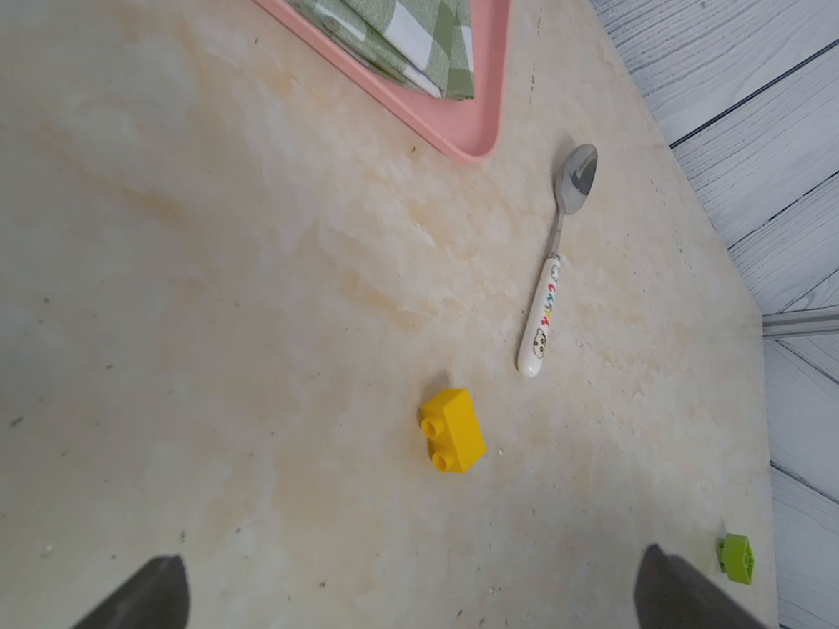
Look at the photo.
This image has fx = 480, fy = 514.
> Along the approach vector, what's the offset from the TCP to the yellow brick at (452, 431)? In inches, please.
4.2 in
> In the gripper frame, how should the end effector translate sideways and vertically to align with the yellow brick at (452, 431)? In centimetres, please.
Right: 2.3 cm, then down: 6.1 cm
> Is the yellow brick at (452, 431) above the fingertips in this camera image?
Yes
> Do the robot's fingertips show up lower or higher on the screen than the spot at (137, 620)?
Higher
